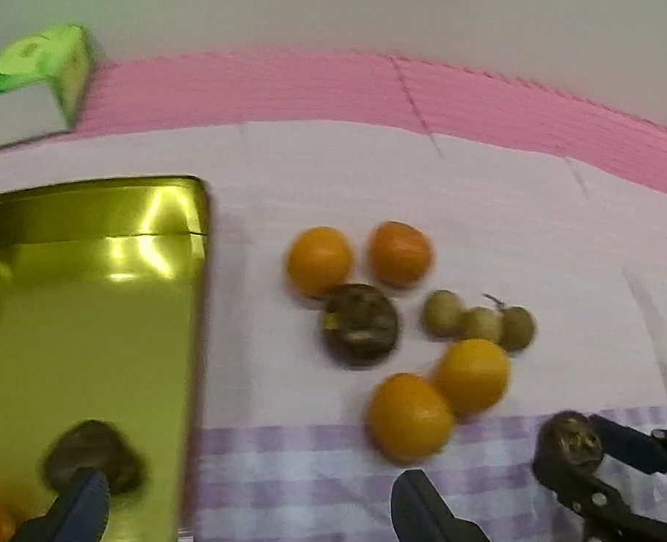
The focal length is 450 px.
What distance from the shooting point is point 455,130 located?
15.30 inches

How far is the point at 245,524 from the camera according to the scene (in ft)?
0.560

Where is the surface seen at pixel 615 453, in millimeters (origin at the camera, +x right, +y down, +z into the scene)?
(156, 86, 195)

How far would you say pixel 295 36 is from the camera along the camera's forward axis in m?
0.433

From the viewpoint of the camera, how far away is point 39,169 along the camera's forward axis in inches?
11.81

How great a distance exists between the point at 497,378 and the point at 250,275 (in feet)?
0.473

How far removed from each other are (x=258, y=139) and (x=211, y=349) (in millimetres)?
184

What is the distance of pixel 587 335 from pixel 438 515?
0.771 feet

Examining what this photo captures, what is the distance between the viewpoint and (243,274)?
0.255 meters

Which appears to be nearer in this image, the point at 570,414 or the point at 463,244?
the point at 570,414

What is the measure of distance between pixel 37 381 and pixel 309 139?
257 millimetres

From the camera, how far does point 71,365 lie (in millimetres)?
204

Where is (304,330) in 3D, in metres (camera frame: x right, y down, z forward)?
(-0.015, 0.031, 0.237)

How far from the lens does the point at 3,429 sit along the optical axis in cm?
17.4

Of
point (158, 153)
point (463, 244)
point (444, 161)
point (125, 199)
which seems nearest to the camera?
point (125, 199)

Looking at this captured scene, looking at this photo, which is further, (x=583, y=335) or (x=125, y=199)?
(x=583, y=335)

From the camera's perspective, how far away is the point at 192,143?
1.080 ft

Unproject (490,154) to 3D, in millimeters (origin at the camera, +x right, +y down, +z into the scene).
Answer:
(139, -105, 375)

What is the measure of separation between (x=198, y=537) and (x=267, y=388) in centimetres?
7.9

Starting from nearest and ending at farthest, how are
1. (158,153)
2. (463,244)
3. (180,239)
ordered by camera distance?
(180,239) < (463,244) < (158,153)

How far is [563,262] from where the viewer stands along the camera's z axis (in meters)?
0.305

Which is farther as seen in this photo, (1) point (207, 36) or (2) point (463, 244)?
(1) point (207, 36)

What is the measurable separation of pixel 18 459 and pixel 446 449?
213 mm
